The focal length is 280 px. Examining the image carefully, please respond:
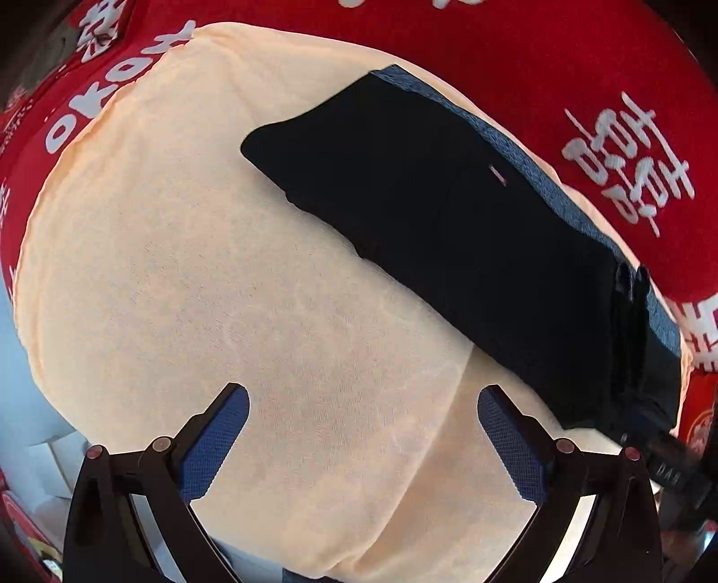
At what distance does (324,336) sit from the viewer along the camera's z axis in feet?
0.559

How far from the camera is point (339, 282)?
17.8 cm

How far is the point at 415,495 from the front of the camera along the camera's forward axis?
0.542 ft

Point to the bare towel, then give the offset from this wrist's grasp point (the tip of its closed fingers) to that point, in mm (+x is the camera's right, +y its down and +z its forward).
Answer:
(202,269), offset (-105, -56, 31)

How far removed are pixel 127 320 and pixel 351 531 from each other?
0.223 m

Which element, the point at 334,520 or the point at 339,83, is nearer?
the point at 334,520

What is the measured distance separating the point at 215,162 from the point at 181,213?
50 millimetres

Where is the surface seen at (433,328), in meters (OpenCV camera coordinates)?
(0.052, 0.019, 0.187)

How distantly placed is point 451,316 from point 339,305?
79 mm

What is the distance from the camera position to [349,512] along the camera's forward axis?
0.150 metres

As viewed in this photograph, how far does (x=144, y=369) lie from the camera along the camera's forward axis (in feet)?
0.470

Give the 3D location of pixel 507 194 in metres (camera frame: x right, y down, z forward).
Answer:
(0.120, -0.087, 0.188)

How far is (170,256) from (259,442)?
141 millimetres

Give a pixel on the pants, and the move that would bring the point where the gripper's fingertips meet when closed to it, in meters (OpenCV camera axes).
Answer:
(448, 233), offset (0.061, -0.081, 0.045)

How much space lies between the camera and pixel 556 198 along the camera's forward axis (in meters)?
0.193

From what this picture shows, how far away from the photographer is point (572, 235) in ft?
0.629

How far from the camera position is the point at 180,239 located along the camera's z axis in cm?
16.2
